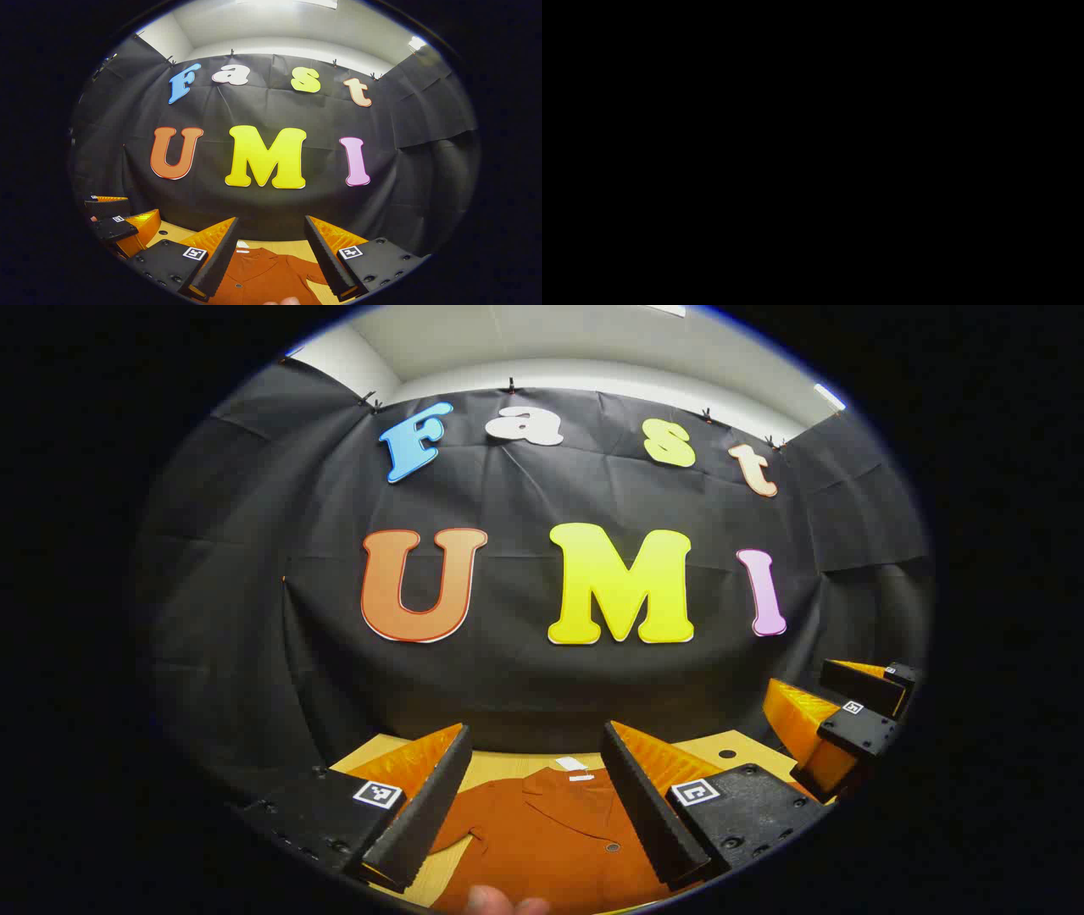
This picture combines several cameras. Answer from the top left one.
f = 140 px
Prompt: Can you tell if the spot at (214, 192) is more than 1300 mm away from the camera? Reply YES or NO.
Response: NO

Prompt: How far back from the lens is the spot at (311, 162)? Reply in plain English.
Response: 602 mm or so.

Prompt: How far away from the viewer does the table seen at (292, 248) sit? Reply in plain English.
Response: The depth is 512 mm.

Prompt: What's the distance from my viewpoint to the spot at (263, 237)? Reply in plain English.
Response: The spot at (263, 237) sits about 576 mm away.

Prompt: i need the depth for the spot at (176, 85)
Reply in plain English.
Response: 608 mm, roughly.

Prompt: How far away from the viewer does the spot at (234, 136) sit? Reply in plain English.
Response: Roughly 610 mm.

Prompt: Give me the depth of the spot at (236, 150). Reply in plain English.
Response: I'd say 594 mm.

